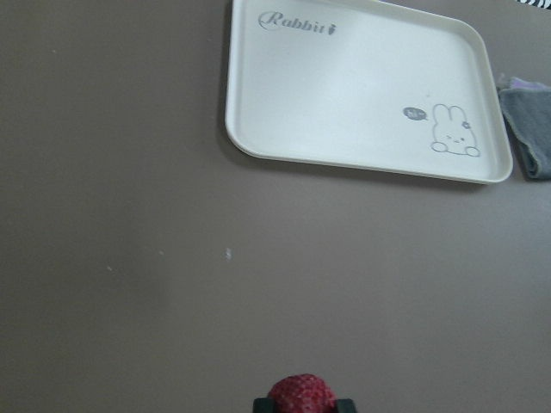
Operator: Please tell me the depth of the point at column 369, row 214 as seen from the camera. I need it in inches.
Robot: 14.5
Operator: Given the point at column 244, row 55 and the point at column 150, row 336, return the one farther from the camera.
Robot: point at column 244, row 55
Operator: Distance from camera: which is greater, the point at column 7, row 97 or the point at column 335, row 50?
Robot: point at column 335, row 50
Operator: the point at column 359, row 322 further from lens than the point at column 140, row 376
True or false?
Robot: true
